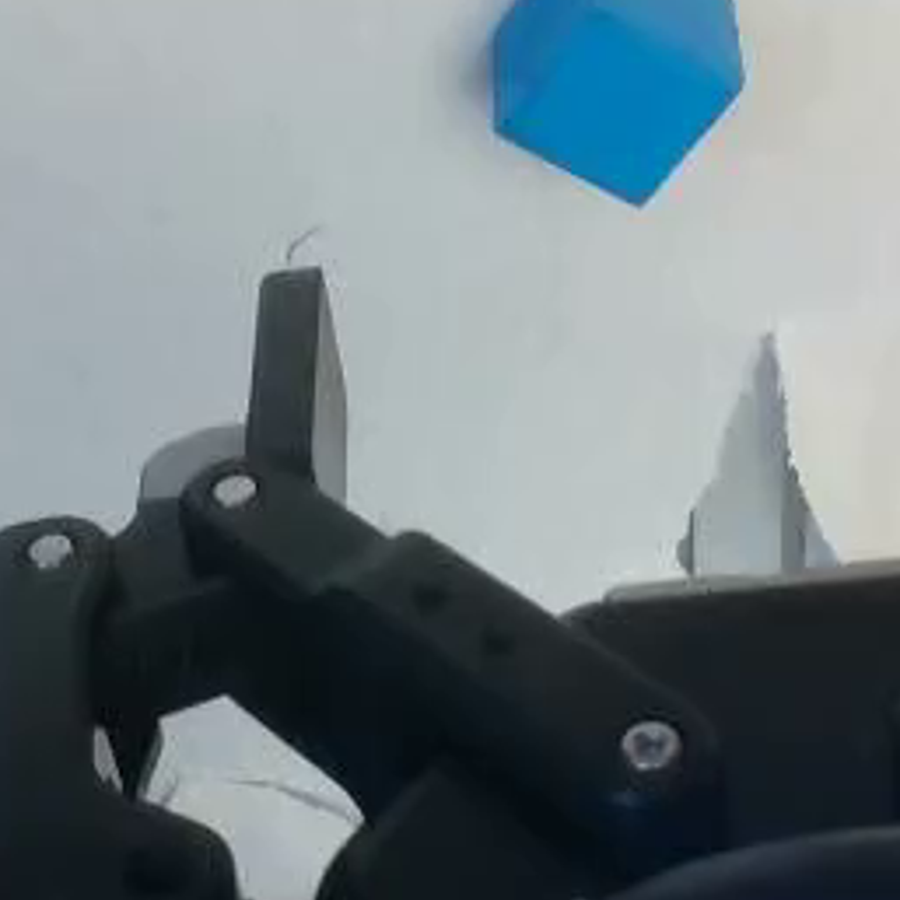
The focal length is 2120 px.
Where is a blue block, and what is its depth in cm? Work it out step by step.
Position in the image: (618, 47)
Edges: (516, 4), (717, 118)
Span in pixels = sqrt((717 - 516)^2 + (118 - 4)^2) = 231 px
Physical span: about 6.6 cm
Distance from the camera = focal length * physical span / span in pixels = 2120 * 6.6 / 231 = 60.6 cm
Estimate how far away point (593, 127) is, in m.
0.576
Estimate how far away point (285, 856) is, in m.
0.915
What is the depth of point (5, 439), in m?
0.737
